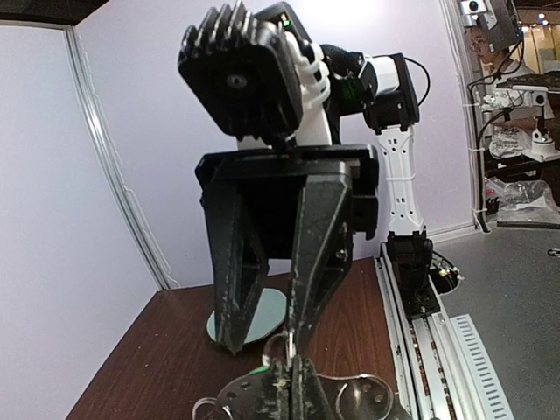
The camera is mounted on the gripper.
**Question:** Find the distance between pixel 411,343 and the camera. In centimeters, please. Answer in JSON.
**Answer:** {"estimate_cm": 46.0}

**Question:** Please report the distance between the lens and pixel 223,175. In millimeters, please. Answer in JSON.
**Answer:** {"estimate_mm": 153}

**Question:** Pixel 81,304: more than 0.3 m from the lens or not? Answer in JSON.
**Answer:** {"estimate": true}

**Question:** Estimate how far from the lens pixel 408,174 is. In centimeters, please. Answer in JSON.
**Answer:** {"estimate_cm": 47.4}

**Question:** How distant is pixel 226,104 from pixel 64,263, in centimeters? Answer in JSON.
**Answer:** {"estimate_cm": 74.5}

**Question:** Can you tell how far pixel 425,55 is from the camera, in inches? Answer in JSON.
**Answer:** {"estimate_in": 22.7}

